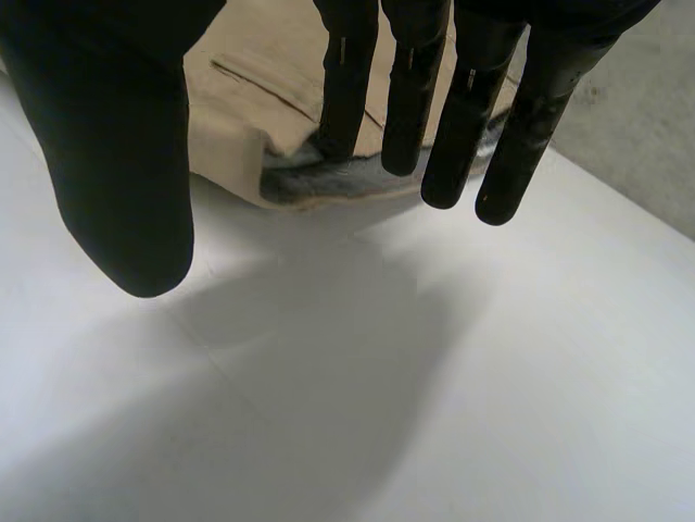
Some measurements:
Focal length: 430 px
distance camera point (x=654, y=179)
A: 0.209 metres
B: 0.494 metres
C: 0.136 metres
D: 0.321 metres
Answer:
B
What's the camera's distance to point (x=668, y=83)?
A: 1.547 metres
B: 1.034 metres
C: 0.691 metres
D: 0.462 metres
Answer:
D
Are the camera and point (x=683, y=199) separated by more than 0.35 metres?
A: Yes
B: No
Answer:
A
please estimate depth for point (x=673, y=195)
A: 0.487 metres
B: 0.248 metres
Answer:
A
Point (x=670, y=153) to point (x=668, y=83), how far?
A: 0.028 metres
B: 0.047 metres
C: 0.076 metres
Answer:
C
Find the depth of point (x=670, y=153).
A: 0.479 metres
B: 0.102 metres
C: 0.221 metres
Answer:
A
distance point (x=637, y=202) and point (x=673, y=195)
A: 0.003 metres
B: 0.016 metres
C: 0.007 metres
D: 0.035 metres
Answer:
D
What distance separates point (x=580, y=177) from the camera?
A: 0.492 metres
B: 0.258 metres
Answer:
A
